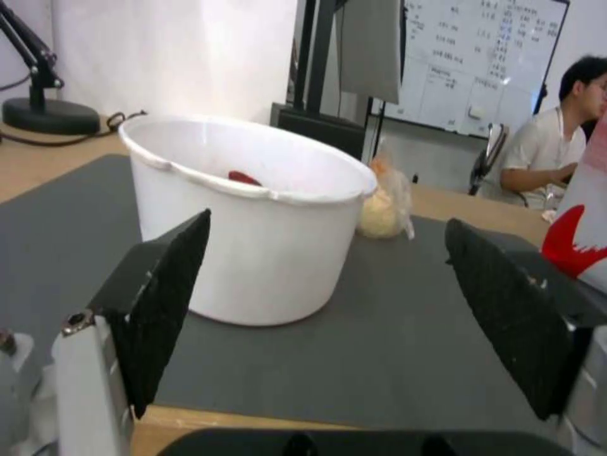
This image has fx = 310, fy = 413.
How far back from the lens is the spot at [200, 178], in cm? Estimated at 19.8 cm.
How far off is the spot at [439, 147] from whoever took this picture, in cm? I'd estimate 315.1 cm.
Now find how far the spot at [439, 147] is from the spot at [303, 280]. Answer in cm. About 328.8 cm apart.
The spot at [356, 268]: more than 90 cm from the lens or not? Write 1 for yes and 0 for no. 0
